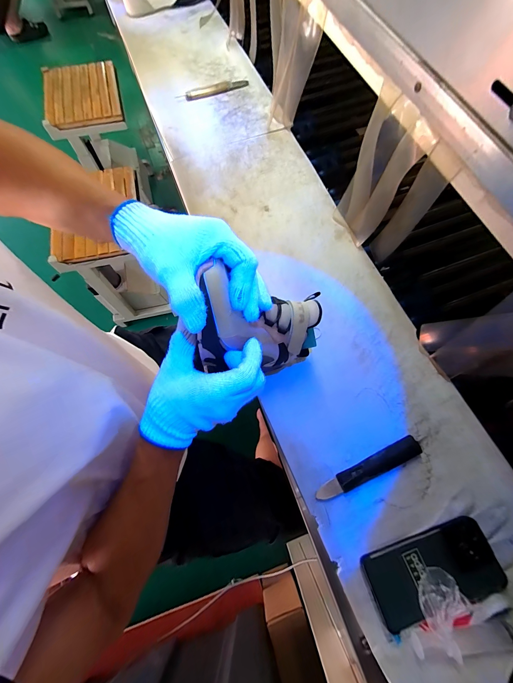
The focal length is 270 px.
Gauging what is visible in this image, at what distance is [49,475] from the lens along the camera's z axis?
201 mm

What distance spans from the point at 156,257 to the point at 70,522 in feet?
0.855

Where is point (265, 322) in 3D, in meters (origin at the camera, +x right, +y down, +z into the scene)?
(0.011, -0.023, 0.336)

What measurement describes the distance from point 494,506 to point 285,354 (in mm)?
357

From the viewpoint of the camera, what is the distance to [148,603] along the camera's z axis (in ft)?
2.705

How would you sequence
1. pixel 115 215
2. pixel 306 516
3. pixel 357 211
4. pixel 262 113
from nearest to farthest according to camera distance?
pixel 115 215
pixel 306 516
pixel 357 211
pixel 262 113

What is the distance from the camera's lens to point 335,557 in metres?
0.364

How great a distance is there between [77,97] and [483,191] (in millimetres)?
1472

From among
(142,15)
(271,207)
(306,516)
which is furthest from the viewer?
(142,15)

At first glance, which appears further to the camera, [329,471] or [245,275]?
[329,471]

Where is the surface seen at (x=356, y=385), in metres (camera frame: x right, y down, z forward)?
(0.165, 0.073, 0.443)

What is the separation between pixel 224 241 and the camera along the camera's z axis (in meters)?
0.267

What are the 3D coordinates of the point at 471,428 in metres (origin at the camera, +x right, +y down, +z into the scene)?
(0.328, 0.133, 0.413)

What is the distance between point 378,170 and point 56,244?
87.2 centimetres

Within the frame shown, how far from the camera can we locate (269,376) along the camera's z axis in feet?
1.466

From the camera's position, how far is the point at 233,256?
27.1 cm

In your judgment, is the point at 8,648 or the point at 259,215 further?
the point at 259,215

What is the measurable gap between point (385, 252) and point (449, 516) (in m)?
0.426

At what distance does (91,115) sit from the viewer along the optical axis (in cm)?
102.7

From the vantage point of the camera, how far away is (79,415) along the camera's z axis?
24.0 cm

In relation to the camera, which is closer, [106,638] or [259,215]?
[106,638]

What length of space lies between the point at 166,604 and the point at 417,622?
33.02 inches

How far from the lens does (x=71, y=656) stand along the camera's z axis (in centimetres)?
24.2
